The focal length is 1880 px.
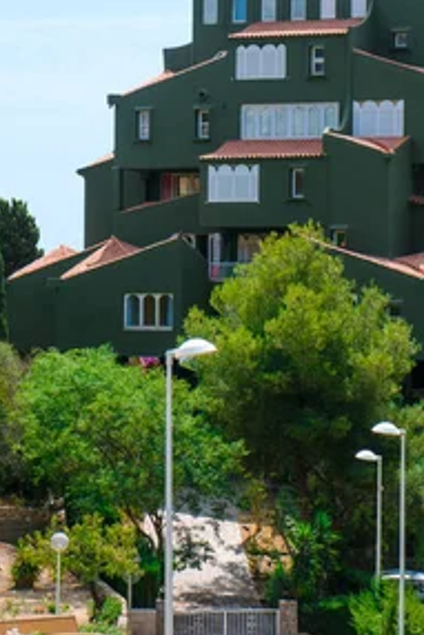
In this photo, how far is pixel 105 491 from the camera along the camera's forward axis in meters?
54.4

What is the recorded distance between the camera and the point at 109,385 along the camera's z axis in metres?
56.6

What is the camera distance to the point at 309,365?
5629 centimetres

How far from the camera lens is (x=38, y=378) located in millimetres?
57895

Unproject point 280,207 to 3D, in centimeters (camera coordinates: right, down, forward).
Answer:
(241, -385, 6586)

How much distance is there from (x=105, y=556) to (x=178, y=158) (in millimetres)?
21764

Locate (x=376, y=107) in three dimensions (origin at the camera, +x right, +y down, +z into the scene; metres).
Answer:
(5.76, -7.36, 65.90)

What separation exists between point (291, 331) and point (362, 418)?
3426 mm

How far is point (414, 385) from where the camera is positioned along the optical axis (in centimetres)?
6524

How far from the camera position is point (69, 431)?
55.2 metres

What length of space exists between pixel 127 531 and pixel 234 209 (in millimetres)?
16822

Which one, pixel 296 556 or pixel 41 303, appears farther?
pixel 41 303

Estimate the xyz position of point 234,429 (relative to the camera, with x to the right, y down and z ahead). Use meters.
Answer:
(0.69, 3.47, 58.03)

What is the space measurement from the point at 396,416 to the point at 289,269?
18.8 ft

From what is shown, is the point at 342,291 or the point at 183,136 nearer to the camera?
the point at 342,291

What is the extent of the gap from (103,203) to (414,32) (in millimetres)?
14233

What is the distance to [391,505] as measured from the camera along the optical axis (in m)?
57.2

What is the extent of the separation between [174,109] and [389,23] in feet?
28.4

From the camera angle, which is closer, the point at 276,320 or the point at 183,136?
the point at 276,320

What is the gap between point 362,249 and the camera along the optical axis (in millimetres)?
64204

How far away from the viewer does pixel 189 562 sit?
5699 cm
